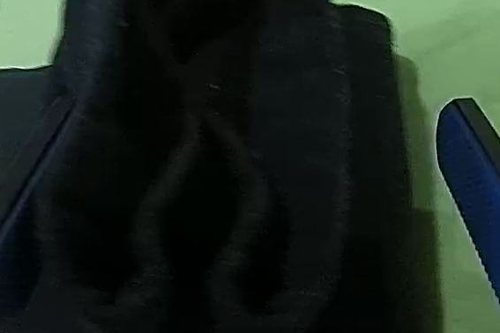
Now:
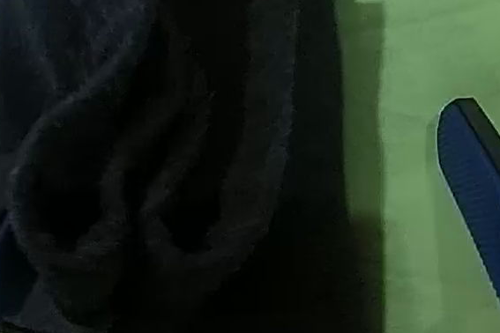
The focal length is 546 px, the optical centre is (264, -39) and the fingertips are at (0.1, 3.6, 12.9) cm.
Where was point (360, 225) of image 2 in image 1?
[417, 293]
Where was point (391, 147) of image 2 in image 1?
[448, 221]
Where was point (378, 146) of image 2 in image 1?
[431, 216]
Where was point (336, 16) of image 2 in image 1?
[400, 100]
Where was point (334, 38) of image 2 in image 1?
[398, 121]
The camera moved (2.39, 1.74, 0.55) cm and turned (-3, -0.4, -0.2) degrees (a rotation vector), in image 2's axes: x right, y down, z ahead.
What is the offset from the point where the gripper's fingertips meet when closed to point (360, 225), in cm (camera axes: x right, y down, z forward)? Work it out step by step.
Same point in image 1: (417, 293)
Lens distortion: too large to triangulate
Depth ≈ 11.6 cm
Right of the camera ≈ 2.2 cm
Down from the camera ≈ 6.2 cm
From the fingertips = (right, down, depth) - fingertips = (2.2, 6.2, 11.6) - (0.1, 3.6, 12.9) = (2.1, 2.6, -1.3) cm
Would closing now pinch that exact spot? no
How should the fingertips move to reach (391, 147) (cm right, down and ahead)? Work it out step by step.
Same point in image 1: (448, 221)
Lens distortion: too large to triangulate
Depth ≈ 12.2 cm
Right of the camera ≈ 3.0 cm
Down from the camera ≈ 4.4 cm
From the fingertips = (right, down, depth) - fingertips = (3.0, 4.4, 12.2) - (0.1, 3.6, 12.9) = (2.9, 0.8, -0.7) cm
Would closing now pinch that exact spot? maybe
